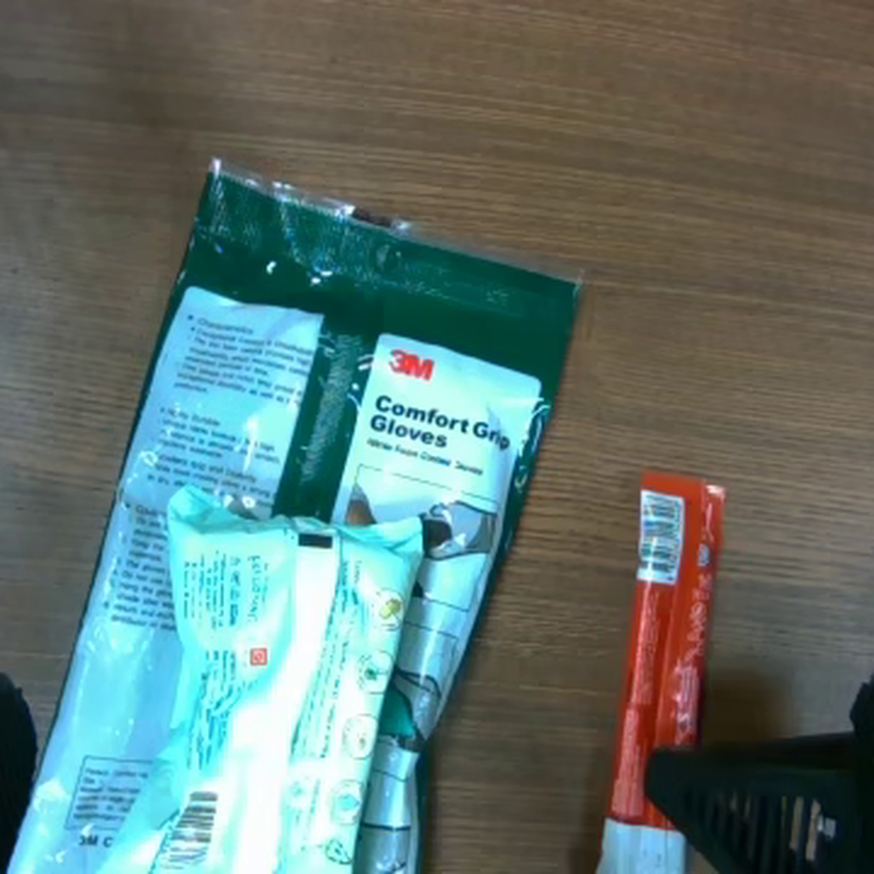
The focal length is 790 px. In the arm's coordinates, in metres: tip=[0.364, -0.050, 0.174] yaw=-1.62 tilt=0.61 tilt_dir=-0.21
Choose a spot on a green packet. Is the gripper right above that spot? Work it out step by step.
Green packet: at (353, 379)
Where the gripper would land: (385, 617)
Offset right in the image ≈ -0.012 m
Offset up in the image ≈ 0.078 m
Image right, in the arm's axes = (cos(yaw), sin(yaw)) = (cos(-1.62), sin(-1.62)) = (-0.049, -0.999)
Image up, in the arm's axes = (-sin(yaw), cos(yaw)) = (0.999, -0.049)
Move = offset right × image right + offset up × image up = -0.012 × (-0.049, -0.999) + 0.078 × (0.999, -0.049) = (0.079, 0.008) m
Target = tip + move = (0.364, -0.050) + (0.079, 0.008) = (0.443, -0.042) m
Distance to move = √(0.079² + 0.008²) = 0.079 m
Lined up (within 0.02 m)? 0.079 ≥ 0.02, so no
